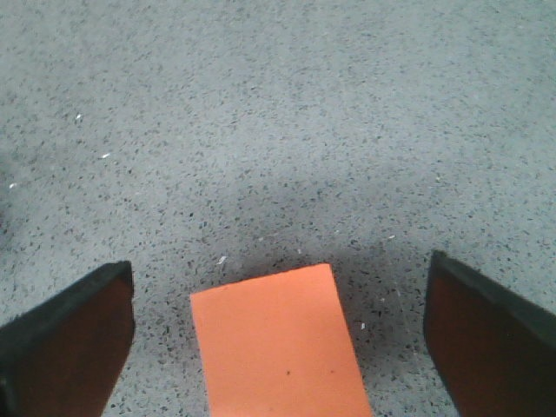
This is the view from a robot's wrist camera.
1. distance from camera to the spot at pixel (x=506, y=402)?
Estimated at 80 millimetres.
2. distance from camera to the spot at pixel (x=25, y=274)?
Estimated at 225 millimetres.
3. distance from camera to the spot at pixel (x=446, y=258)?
Estimated at 114 millimetres.
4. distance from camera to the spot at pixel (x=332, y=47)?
Estimated at 296 millimetres.
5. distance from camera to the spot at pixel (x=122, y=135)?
Estimated at 259 millimetres.
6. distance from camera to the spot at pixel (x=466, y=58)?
Estimated at 302 millimetres.
